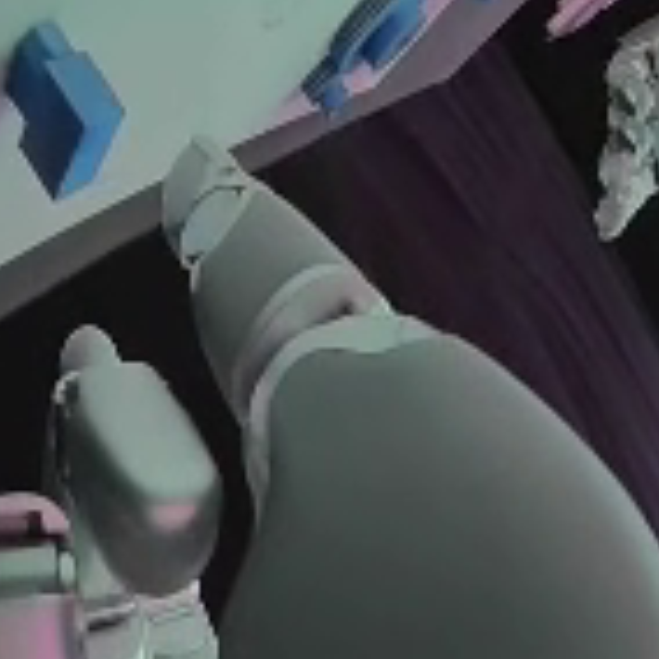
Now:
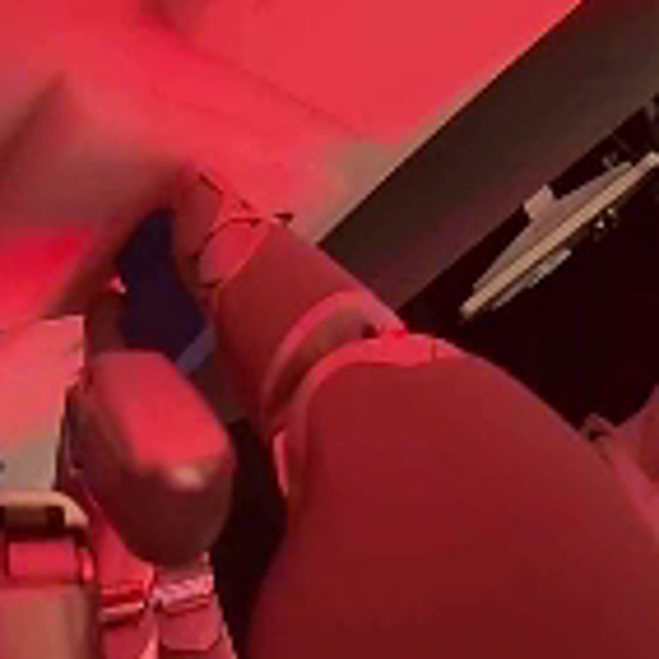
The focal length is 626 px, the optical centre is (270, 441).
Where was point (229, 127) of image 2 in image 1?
out of view
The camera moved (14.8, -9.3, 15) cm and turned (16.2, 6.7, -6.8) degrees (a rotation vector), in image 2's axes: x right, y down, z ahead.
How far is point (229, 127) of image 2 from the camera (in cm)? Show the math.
Match in image 1: out of view, so can't triangulate
Depth ~ 13.0 cm
